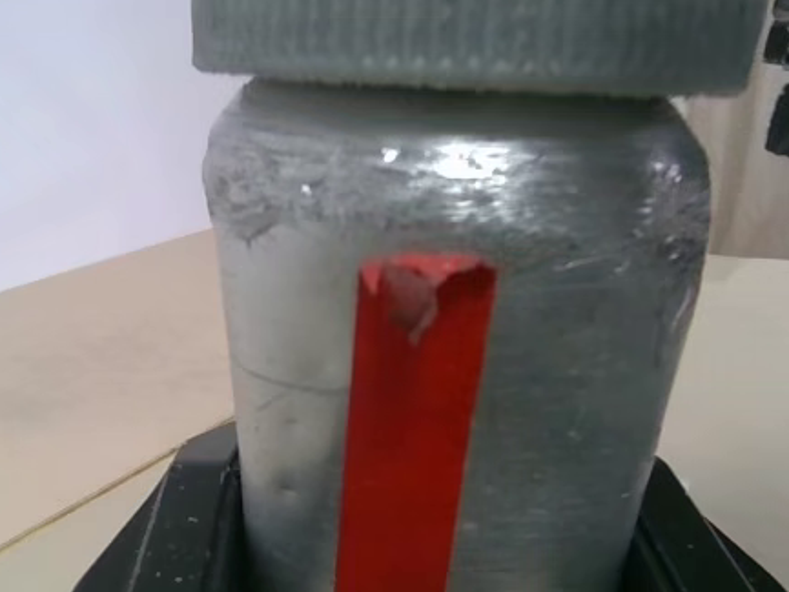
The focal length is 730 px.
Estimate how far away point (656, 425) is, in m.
0.064
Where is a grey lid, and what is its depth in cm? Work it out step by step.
Pixel: (627, 28)
Edge pixels: (194, 27), (760, 27)
Apparent size = 760 - 194 = 566 px
Physical size ≈ 4.5 cm
Distance from the camera = focal length * physical size / apparent size = 730 * 4.5 / 566 = 5.8 cm
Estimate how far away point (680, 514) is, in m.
0.070
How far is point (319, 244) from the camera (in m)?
0.058
